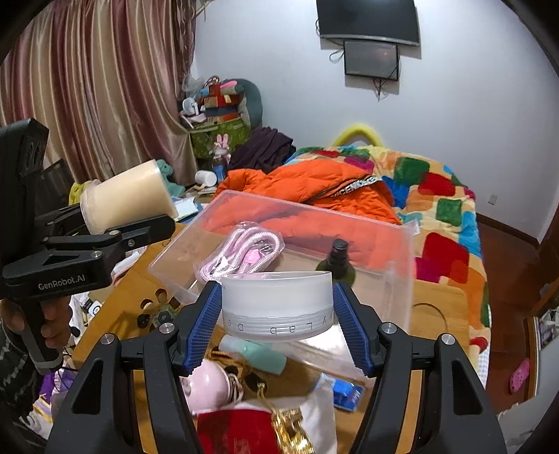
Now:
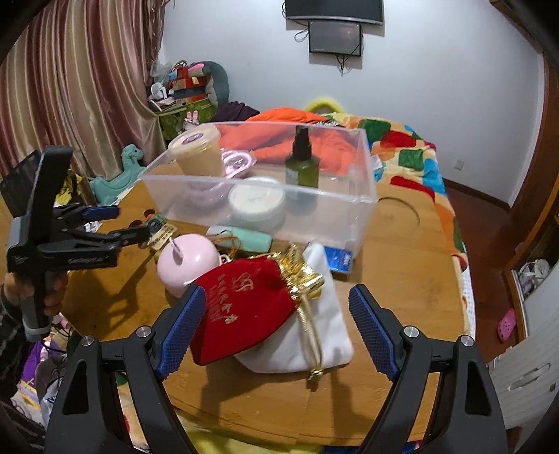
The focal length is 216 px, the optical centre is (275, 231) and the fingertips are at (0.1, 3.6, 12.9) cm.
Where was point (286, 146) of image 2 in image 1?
[317, 220]
